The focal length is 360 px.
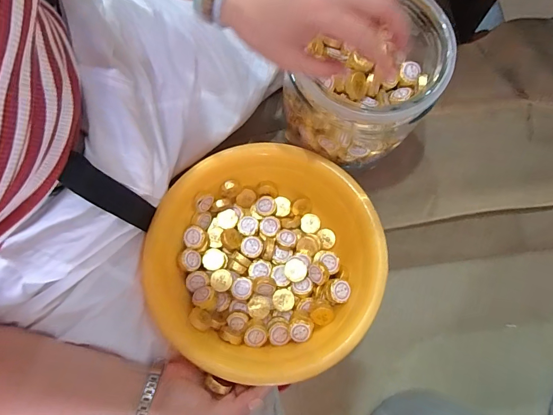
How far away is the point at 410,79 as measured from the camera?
46.7 cm

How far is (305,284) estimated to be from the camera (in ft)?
1.587

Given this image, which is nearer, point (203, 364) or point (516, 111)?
point (203, 364)

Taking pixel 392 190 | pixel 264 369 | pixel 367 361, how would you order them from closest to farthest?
1. pixel 264 369
2. pixel 392 190
3. pixel 367 361

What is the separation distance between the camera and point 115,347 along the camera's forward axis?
1.300 feet

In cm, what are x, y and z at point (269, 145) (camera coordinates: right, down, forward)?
(-1.0, -8.3, 48.4)

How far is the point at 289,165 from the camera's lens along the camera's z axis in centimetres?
49.2

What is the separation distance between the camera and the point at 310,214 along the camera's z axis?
52.7cm

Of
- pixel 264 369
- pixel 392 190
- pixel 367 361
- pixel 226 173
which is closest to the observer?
pixel 264 369

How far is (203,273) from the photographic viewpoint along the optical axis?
0.483 metres

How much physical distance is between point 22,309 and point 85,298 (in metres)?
0.058

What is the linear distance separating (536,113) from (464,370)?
0.649 metres

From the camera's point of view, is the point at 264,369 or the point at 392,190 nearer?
the point at 264,369

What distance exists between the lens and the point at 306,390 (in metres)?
0.932

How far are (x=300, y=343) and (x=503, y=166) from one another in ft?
1.389

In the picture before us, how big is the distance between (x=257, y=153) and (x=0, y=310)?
333 millimetres

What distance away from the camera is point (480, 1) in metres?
1.060

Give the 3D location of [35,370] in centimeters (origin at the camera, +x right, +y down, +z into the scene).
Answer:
(-23.1, 15.6, 34.4)

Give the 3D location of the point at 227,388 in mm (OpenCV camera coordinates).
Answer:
(-54, 200, 395)

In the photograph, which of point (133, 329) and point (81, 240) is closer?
point (81, 240)

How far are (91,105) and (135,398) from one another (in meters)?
0.305

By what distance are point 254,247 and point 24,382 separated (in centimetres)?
28.0

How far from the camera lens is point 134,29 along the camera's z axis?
43.8 cm
